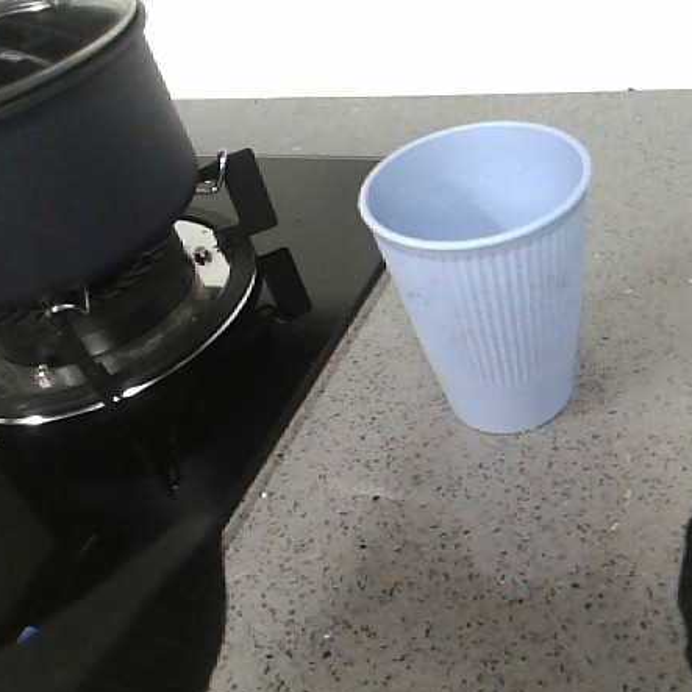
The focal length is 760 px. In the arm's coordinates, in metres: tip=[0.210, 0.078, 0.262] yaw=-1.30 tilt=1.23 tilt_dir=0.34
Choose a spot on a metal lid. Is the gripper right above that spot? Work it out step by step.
Metal lid: pixel (14, 46)
Where the gripper would land: below the picture
Error right in the picture ≈ -0.227 m
Error up in the picture ≈ 0.346 m
Picture right, in the arm's axes = (cos(yaw), sin(yaw)) = (cos(-1.30), sin(-1.30)) = (0.267, -0.964)
Picture up, in the arm's axes = (-sin(yaw), cos(yaw)) = (0.964, 0.267)
Move = error right × picture right + error up × picture up = -0.227 × (0.267, -0.964) + 0.346 × (0.964, 0.267) = (0.273, 0.311) m
New position = tip + move = (0.210, 0.078) + (0.273, 0.311) = (0.483, 0.389) m
Length of the move = √(0.273² + 0.311²) = 0.414 m
Lined up (within 0.02 m)? 0.414 ≥ 0.02, so no
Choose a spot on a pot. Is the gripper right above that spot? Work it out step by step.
Pot: pixel (77, 164)
Where the gripper would land: below the picture
Error right in the picture ≈ -0.158 m
Error up in the picture ≈ 0.227 m
Picture right, in the arm's axes = (cos(yaw), sin(yaw)) = (cos(-1.30), sin(-1.30)) = (0.267, -0.964)
Picture up, in the arm's axes = (-sin(yaw), cos(yaw)) = (0.964, 0.267)
Move = error right × picture right + error up × picture up = -0.158 × (0.267, -0.964) + 0.227 × (0.964, 0.267) = (0.177, 0.213) m
New position = tip + move = (0.210, 0.078) + (0.177, 0.213) = (0.387, 0.291) m
Length of the move = √(0.177² + 0.213²) = 0.277 m
Lined up (within 0.02 m)? 0.277 ≥ 0.02, so no
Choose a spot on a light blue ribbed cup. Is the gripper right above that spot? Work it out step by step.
Light blue ribbed cup: pixel (474, 211)
Where the gripper would land: below the picture
Error right in the picture ≈ -0.002 m
Error up in the picture ≈ 0.204 m
Picture right, in the arm's axes = (cos(yaw), sin(yaw)) = (cos(-1.30), sin(-1.30)) = (0.267, -0.964)
Picture up, in the arm's axes = (-sin(yaw), cos(yaw)) = (0.964, 0.267)
Move = error right × picture right + error up × picture up = -0.002 × (0.267, -0.964) + 0.204 × (0.964, 0.267) = (0.196, 0.056) m
New position = tip + move = (0.210, 0.078) + (0.196, 0.056) = (0.406, 0.134) m
Length of the move = √(0.196² + 0.056²) = 0.204 m
Lined up (within 0.02 m)? 0.204 ≥ 0.02, so no
